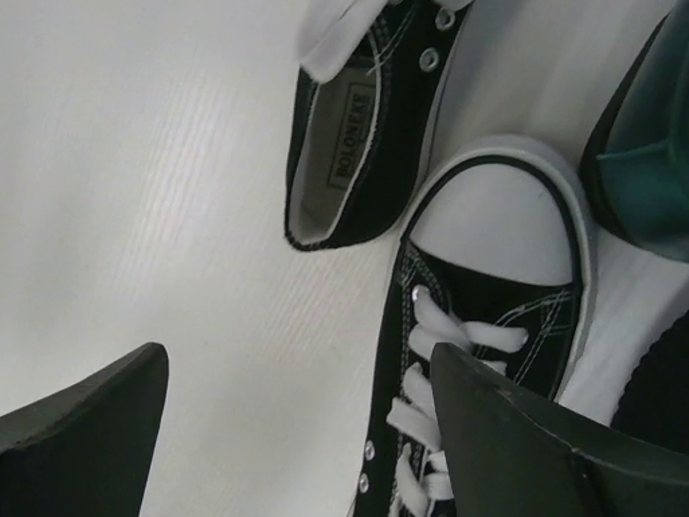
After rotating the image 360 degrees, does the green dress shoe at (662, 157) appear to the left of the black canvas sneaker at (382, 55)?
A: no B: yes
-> A
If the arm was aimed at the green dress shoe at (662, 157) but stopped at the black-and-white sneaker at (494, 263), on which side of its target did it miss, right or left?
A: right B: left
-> B
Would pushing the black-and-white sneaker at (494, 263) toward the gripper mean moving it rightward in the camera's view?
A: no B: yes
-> A
